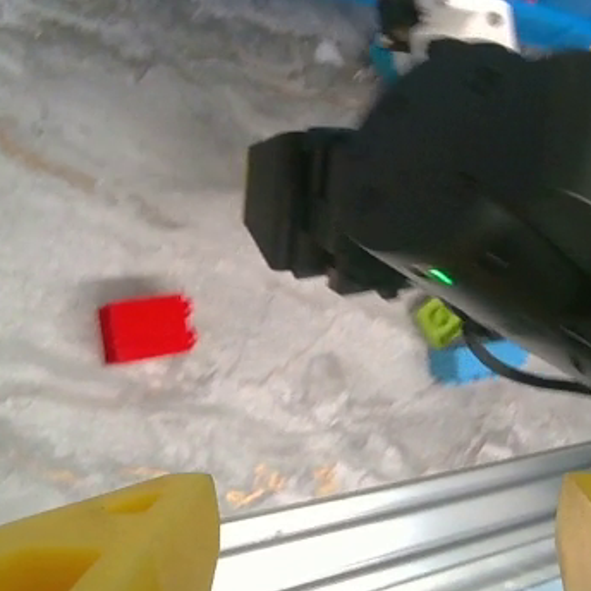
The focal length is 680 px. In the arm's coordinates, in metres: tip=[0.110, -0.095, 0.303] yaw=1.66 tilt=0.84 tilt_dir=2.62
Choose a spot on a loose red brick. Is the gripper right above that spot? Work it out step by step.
Loose red brick: at (146, 325)
Where the gripper would land: (68, 428)
Gap right in the image ≈ 0.028 m
Gap up in the image ≈ 0.051 m
Image right, in the arm's axes = (cos(yaw), sin(yaw)) = (cos(1.66), sin(1.66)) = (-0.089, 0.996)
Image up, in the arm's axes = (-sin(yaw), cos(yaw)) = (-0.996, -0.089)
Move = gap right · image right + gap up · image up = 0.028 · (-0.089, 0.996) + 0.051 · (-0.996, -0.089) = (-0.053, 0.023) m
New position = tip + move = (0.110, -0.095) + (-0.053, 0.023) = (0.057, -0.072) m
Length of the move = √((-0.053)² + 0.023²) = 0.058 m
Lined up (within 0.02 m)? 0.058 ≥ 0.02, so no
